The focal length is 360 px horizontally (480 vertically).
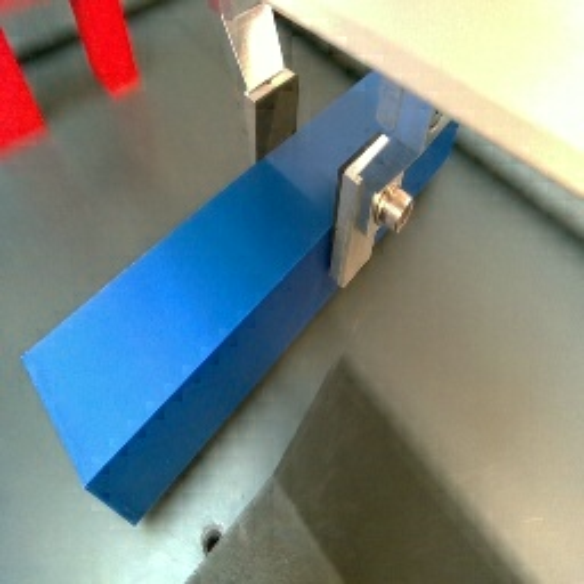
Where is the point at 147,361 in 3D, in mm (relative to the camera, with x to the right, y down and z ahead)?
(-38, 14, 98)

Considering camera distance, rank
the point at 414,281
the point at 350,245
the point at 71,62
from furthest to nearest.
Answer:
the point at 71,62, the point at 414,281, the point at 350,245

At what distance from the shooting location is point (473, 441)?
5.45 inches

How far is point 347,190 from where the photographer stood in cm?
10.9

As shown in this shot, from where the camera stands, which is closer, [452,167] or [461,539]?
[461,539]

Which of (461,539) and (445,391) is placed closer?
(461,539)

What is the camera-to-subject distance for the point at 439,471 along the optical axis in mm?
133

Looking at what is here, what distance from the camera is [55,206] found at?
0.188 meters

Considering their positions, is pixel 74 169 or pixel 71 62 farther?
pixel 71 62

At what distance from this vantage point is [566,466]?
5.31 inches

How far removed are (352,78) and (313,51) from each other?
0.038m

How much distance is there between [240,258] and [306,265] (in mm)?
23

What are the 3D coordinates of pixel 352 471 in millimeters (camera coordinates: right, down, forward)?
(20, 40, 107)

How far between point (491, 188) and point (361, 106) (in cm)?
9.8

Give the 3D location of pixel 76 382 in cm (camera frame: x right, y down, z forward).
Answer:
(-5.6, 1.8, 9.5)

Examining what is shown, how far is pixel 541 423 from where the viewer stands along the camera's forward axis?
0.142 meters

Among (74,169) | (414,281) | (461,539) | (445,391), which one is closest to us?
(461,539)

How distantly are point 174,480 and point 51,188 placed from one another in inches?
5.70

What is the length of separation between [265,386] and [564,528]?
114mm

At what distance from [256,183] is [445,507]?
0.098 metres

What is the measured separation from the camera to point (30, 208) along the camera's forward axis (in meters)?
0.187

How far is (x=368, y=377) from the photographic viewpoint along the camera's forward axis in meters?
0.150

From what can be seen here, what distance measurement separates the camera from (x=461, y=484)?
5.16 inches
